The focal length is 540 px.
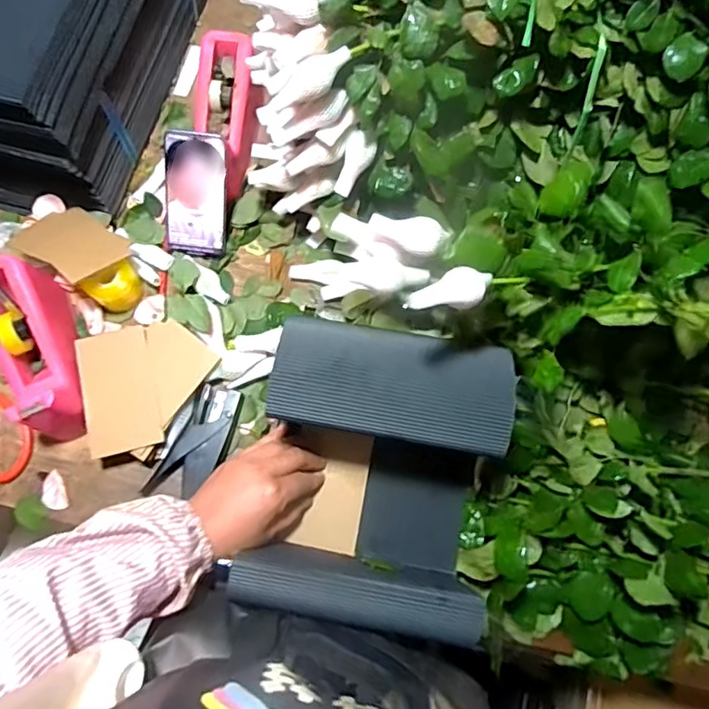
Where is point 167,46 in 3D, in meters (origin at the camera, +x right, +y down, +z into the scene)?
(-0.260, -0.429, 0.696)

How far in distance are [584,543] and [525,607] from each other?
0.10 m

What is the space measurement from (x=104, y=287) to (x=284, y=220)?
0.24 metres

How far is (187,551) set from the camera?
46.8 cm

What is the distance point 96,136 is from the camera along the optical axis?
592 millimetres

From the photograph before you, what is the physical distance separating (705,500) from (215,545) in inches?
20.20

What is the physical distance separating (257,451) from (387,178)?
0.32m

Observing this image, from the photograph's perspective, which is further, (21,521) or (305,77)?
(21,521)

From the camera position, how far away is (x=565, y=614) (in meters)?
0.64

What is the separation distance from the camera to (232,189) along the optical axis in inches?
26.75

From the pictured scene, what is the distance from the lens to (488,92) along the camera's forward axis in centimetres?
56.3

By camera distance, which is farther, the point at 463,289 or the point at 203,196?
the point at 203,196

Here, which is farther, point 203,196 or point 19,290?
point 203,196

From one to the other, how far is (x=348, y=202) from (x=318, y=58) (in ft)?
0.56

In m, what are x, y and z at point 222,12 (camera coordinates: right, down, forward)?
(-0.211, -0.544, 0.795)

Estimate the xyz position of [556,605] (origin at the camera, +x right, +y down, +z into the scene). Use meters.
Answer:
(0.218, 0.269, 0.638)

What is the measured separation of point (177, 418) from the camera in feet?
2.06

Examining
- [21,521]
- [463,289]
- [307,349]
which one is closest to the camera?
[463,289]

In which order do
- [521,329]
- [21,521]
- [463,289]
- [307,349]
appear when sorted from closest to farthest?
[463,289], [307,349], [521,329], [21,521]

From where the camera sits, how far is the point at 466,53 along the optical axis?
505 mm

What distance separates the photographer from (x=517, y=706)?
1017 millimetres

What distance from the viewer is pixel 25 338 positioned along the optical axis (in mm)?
579

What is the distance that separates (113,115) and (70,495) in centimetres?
45.2
